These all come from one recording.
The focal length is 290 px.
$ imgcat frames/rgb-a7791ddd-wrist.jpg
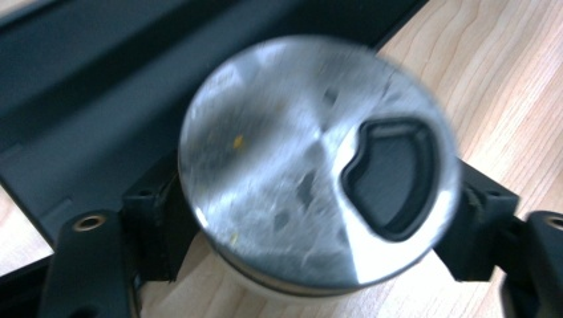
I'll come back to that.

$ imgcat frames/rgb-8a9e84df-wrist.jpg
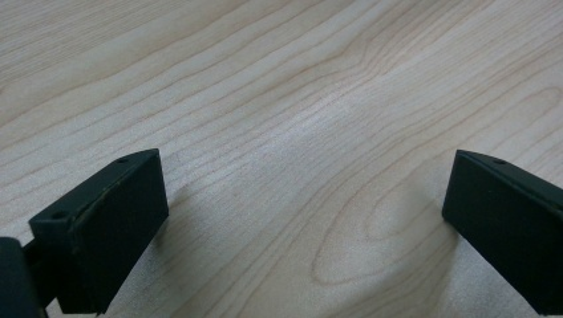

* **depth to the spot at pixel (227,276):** 9.6 cm.
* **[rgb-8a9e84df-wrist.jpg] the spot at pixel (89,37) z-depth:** 13.8 cm.
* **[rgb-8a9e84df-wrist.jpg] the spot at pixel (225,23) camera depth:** 13.9 cm.
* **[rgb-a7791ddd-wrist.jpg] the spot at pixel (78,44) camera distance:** 19.3 cm.
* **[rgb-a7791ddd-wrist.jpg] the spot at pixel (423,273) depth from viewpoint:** 15.2 cm.
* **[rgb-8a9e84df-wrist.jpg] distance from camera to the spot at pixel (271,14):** 14.2 cm.
